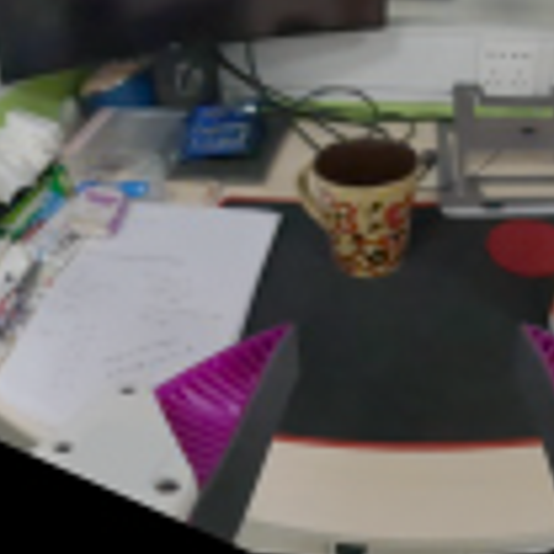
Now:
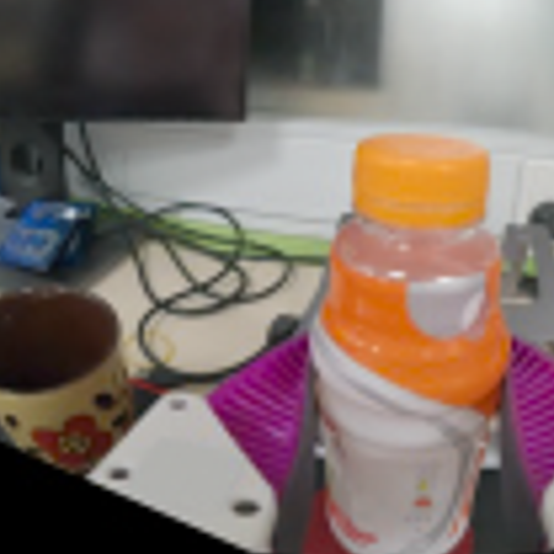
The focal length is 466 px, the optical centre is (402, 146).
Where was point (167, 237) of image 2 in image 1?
[318, 115]
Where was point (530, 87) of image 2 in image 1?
out of view
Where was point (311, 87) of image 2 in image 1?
[417, 1]
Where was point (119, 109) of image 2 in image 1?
[289, 26]
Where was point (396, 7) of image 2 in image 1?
out of view
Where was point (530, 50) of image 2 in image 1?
out of view
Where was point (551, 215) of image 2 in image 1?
out of view
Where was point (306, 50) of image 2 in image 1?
out of view
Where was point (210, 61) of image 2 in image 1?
out of view
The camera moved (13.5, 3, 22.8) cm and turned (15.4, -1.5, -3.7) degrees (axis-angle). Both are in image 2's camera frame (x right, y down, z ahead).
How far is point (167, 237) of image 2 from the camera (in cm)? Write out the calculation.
In image 1: (318, 115)
Lens distortion: too large to triangulate
Estimated depth ≈ 45.0 cm
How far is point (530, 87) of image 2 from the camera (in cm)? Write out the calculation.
In image 1: out of view, so can't triangulate
Estimated depth ≈ 42.7 cm
